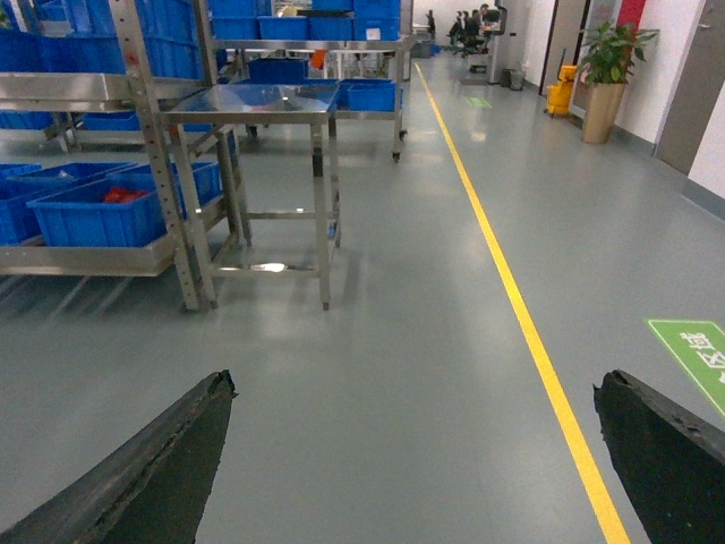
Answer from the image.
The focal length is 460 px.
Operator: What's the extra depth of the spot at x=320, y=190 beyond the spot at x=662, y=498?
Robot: Approximately 1.52 m.
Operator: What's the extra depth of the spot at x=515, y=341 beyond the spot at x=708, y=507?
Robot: Approximately 1.62 m.
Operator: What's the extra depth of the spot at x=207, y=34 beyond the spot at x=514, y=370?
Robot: Approximately 0.32 m.
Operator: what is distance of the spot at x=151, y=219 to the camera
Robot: Approximately 1.65 m.
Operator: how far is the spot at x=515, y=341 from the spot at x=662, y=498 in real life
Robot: Approximately 1.69 m.
